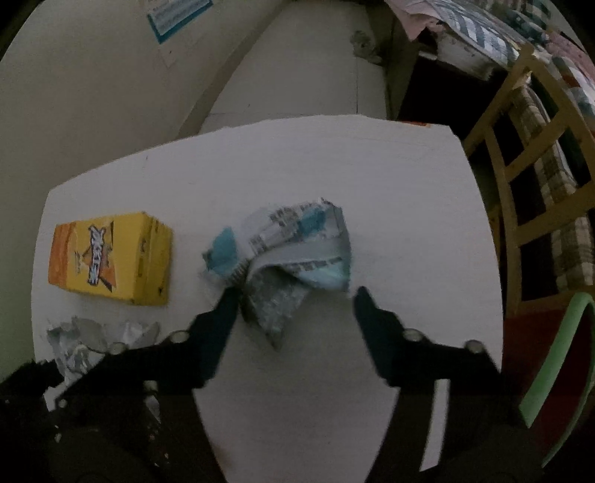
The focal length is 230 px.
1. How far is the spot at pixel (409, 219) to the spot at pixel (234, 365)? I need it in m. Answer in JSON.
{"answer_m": 0.146}
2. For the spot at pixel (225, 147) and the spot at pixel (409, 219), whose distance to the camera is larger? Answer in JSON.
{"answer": "spot at pixel (225, 147)"}
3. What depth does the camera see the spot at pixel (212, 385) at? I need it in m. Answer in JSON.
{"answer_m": 0.115}
